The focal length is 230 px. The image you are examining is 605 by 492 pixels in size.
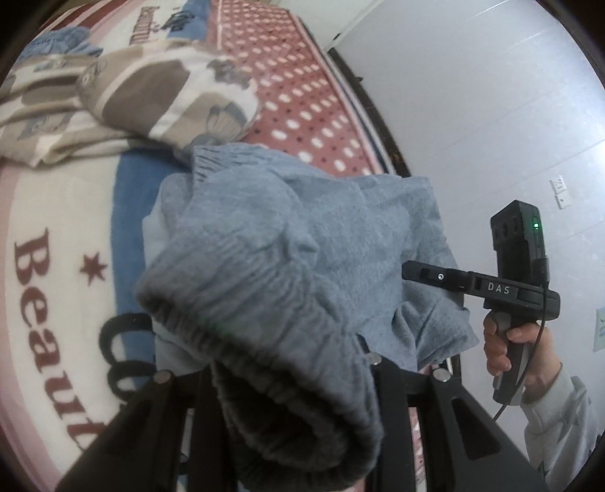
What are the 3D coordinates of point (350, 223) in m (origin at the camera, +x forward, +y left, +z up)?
(0.161, -0.035, 0.023)

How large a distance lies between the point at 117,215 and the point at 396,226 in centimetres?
24.4

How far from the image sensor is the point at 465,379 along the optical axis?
1335mm

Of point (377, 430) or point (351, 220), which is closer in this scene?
point (377, 430)

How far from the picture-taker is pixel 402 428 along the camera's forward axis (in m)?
0.048

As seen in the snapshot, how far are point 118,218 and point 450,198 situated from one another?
161.3cm

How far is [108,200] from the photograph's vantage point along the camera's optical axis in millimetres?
143

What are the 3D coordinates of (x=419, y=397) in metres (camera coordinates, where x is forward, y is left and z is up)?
(0.068, -0.045, -0.054)

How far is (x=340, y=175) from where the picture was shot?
30.2 cm

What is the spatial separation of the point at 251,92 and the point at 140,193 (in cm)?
15.6

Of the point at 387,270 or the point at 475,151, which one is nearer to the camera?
the point at 387,270

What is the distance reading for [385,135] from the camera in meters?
1.548

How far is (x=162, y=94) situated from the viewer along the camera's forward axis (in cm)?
14.0

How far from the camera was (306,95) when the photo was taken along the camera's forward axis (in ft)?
1.081

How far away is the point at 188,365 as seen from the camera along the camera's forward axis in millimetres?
113

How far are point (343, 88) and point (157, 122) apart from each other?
448 millimetres

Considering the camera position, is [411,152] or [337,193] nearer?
[337,193]

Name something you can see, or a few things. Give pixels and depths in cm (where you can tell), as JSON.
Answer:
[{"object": "grey-blue sweatpants", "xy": [287, 242]}, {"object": "white wall", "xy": [492, 113]}, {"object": "brown-and-cream patterned garment", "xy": [151, 94], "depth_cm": 13.5}]
